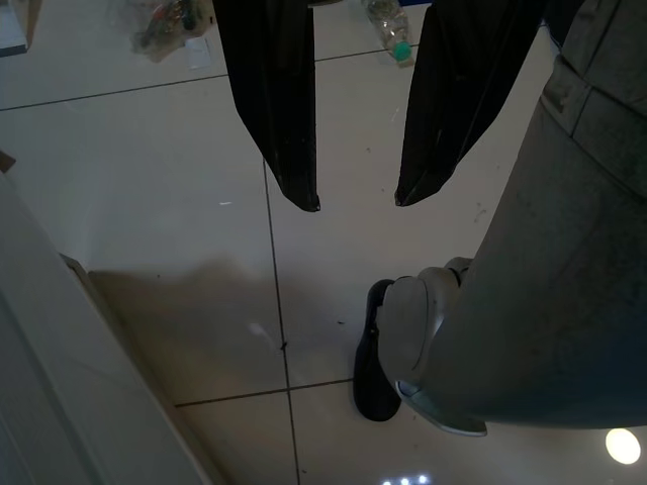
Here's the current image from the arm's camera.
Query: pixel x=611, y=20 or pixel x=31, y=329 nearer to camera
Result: Pixel x=611, y=20
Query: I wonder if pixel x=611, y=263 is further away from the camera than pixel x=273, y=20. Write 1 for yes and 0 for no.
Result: 1
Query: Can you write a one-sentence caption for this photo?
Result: A robot's dark gripper jaws hang over a pale tiled floor, with a grey robot part standing to the right.
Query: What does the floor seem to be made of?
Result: Pale, smooth tiles
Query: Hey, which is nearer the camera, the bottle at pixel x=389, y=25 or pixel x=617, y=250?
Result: Pixel x=617, y=250
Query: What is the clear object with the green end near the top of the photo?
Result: It looks like a clear plastic bottle with a green cap.
